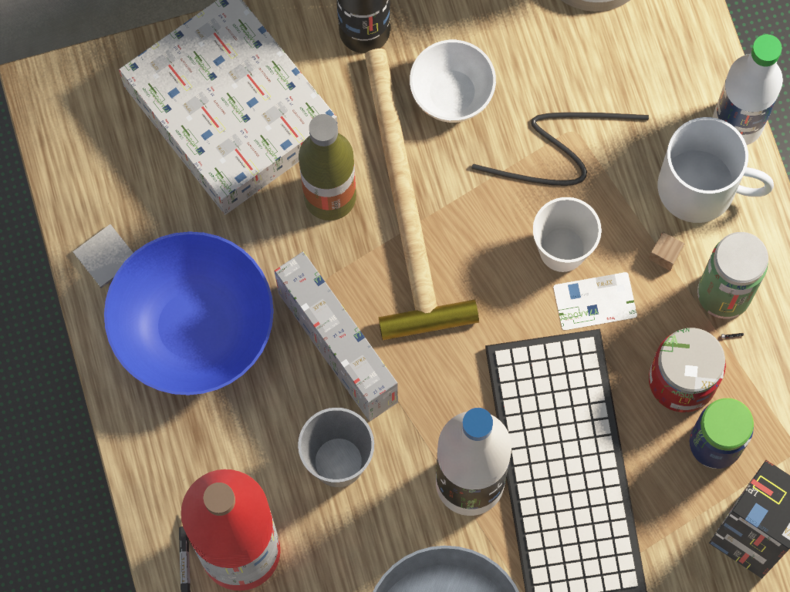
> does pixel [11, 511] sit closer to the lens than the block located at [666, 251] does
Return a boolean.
false
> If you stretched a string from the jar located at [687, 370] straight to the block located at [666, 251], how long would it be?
around 0.17 m
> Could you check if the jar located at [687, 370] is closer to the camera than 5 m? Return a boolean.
true
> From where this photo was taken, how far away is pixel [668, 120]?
around 2.74 m
